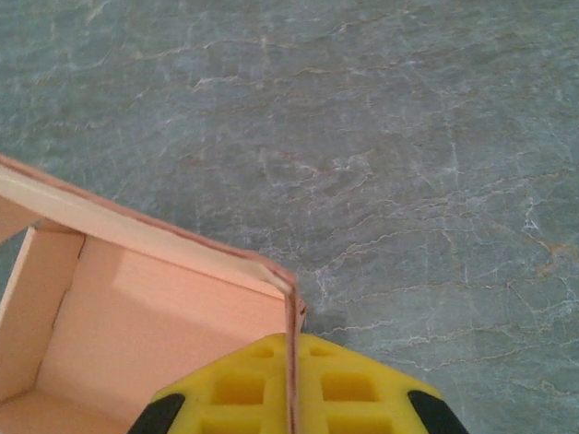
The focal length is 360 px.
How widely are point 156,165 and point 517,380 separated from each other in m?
0.278

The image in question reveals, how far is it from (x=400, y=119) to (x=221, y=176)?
0.459 feet

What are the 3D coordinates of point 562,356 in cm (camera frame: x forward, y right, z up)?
(20.9, 16.1, -8.2)

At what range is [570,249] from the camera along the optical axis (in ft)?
0.747

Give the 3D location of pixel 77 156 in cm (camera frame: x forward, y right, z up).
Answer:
(28.3, -16.7, 4.8)

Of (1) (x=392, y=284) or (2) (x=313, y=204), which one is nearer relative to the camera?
(1) (x=392, y=284)

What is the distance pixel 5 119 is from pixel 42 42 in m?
0.081

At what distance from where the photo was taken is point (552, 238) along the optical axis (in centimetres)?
23.1

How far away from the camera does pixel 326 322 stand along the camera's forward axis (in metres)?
0.227

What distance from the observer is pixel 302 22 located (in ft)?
1.002

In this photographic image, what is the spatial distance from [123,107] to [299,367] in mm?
288

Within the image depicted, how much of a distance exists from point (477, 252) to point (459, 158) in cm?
6.8

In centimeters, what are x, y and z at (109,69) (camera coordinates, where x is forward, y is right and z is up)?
(30.8, -15.5, 12.7)

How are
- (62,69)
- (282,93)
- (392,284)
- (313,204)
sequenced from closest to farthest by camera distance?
(392,284) < (313,204) < (282,93) < (62,69)

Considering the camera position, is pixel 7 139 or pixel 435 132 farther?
pixel 7 139

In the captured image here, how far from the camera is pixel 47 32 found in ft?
1.076

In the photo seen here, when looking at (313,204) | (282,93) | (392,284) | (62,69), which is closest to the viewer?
(392,284)

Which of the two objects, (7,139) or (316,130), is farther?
(7,139)

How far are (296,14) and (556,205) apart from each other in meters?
0.251

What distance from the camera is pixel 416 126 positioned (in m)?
0.265

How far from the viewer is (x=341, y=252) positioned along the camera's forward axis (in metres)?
0.241

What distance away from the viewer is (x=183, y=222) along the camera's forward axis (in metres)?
0.257

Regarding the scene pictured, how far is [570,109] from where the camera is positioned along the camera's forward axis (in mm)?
258
